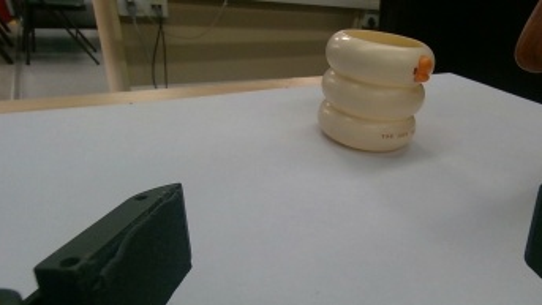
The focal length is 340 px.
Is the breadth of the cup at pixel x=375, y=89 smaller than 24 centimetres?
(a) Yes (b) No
a
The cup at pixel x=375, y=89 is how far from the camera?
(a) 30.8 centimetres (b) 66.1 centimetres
a
